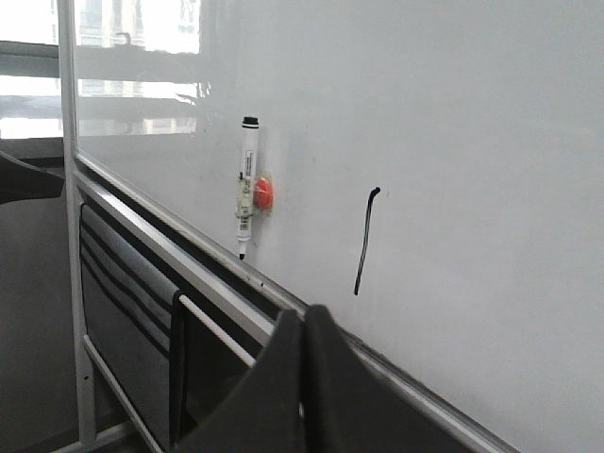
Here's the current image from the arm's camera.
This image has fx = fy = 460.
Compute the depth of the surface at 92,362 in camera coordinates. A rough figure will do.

~43 inches

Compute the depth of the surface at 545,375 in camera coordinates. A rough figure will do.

~10 inches

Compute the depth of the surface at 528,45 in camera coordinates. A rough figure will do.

~10 inches

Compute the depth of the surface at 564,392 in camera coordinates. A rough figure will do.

~10 inches

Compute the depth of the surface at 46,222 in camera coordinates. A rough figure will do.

~37 inches

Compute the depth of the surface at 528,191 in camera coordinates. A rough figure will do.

~10 inches

